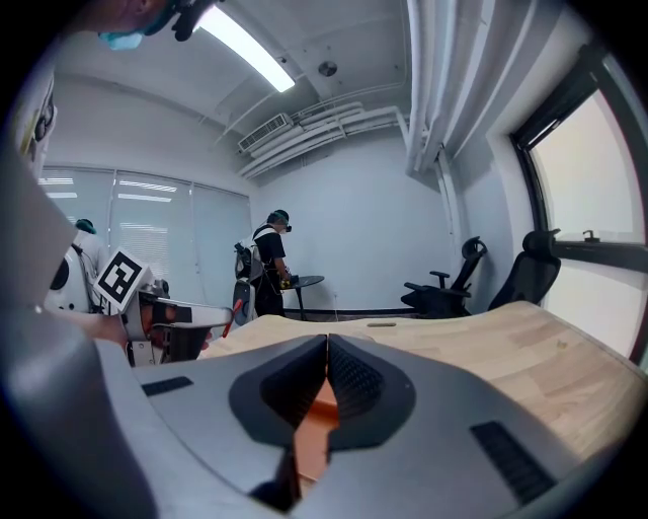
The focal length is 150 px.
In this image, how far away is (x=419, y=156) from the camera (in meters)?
1.468

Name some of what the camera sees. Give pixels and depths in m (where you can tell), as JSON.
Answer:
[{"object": "box", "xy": [316, 427]}, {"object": "person", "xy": [270, 265], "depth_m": 1.379}]

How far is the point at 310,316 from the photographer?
2443 millimetres

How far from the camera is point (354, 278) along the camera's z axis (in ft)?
7.303

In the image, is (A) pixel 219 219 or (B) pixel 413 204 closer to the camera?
(B) pixel 413 204

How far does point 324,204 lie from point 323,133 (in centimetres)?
105.9

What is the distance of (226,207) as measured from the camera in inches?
84.82

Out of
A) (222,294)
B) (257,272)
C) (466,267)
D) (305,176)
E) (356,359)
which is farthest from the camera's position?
(305,176)

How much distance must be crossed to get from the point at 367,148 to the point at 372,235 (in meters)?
1.333

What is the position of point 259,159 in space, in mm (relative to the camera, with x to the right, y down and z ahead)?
(-1066, -1592, 2086)

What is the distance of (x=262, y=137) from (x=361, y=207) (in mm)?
1750

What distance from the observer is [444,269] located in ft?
5.634

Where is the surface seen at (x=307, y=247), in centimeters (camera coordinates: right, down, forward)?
(-31.0, -18.4, 246.3)

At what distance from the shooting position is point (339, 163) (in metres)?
2.142

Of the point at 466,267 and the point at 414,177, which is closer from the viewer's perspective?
the point at 466,267

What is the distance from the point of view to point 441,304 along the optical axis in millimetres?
1099

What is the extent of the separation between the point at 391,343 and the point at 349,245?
5.991 feet

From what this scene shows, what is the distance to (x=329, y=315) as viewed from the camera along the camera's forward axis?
240.2cm
